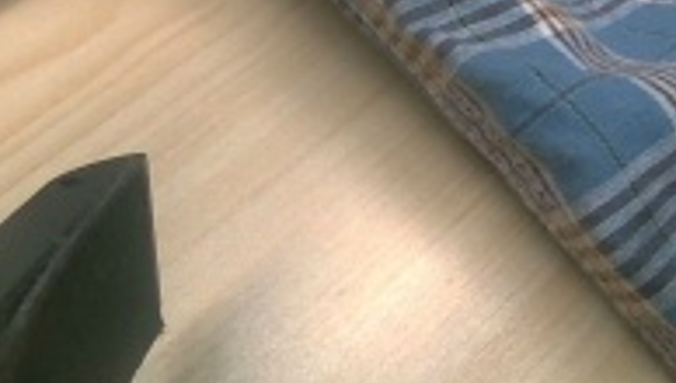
point-to-point distance the surface at column 47, row 141–the surface at column 155, row 353 (inches): 1.8
depth reading for the surface at column 47, row 141 (inches): 5.6
spatial distance the surface at column 590, row 99 to the surface at column 294, row 374 (inches): 2.5
the surface at column 238, row 228 / the surface at column 635, row 280 distance (inches): 2.6
the surface at column 635, row 280 range from camera (inches): 4.4
depth of the surface at column 155, row 353 (inches): 4.9
nearer of the surface at column 590, row 99 and the surface at column 266, row 141: surface at column 590, row 99
